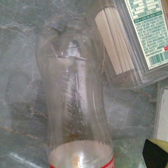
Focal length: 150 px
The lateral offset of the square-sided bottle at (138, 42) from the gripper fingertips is 2.2 in to the right.
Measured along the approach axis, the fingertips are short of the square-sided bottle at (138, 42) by 2.3 in.
